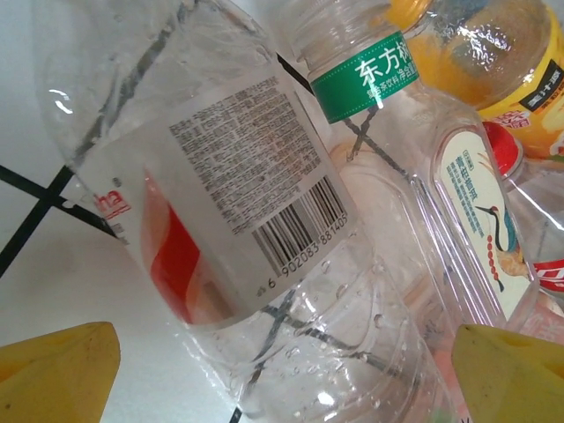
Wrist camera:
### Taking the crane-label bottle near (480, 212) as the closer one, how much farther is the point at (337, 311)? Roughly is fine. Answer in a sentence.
It's 4 centimeters farther away.

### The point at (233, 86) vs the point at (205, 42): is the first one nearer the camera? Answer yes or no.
Yes

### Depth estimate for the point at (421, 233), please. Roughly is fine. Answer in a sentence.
I'd say 14 centimeters.

